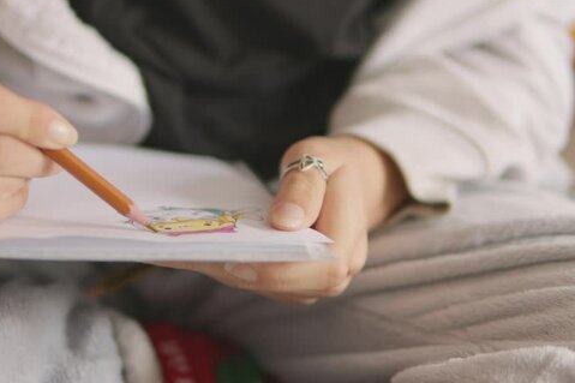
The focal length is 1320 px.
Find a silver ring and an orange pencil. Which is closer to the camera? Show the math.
Silver ring: pixel (305, 166), depth ≈ 61.8 cm
Orange pencil: pixel (55, 155), depth ≈ 54.1 cm
Depths: 54.1 < 61.8
Answer: orange pencil
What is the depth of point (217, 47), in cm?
75.2
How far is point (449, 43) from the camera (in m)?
0.780
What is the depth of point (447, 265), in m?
0.644
